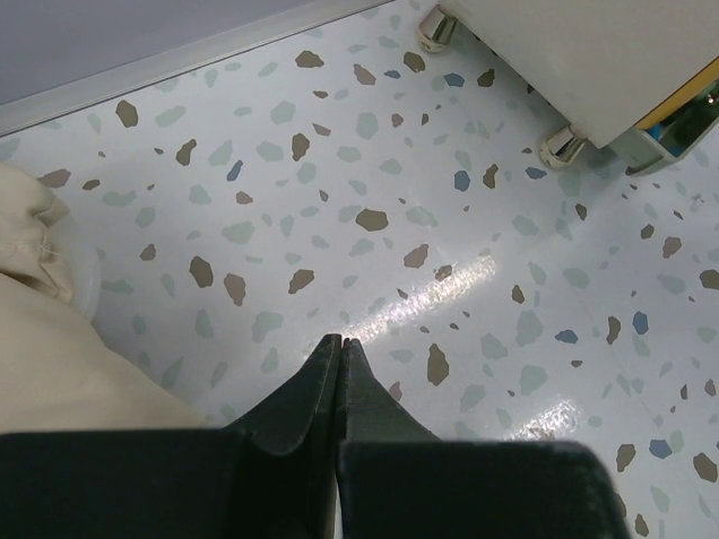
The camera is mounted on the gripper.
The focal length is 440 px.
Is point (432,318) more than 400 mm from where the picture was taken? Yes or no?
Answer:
no
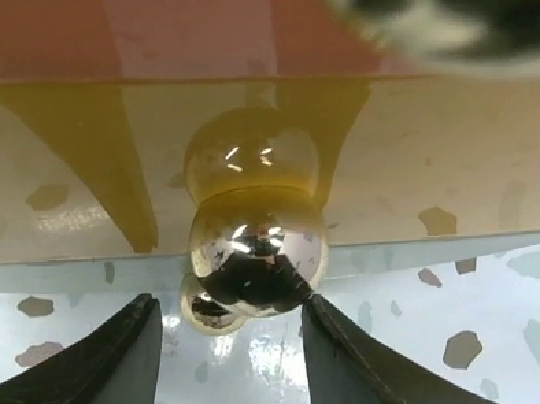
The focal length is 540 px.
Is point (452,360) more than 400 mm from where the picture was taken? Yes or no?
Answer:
no
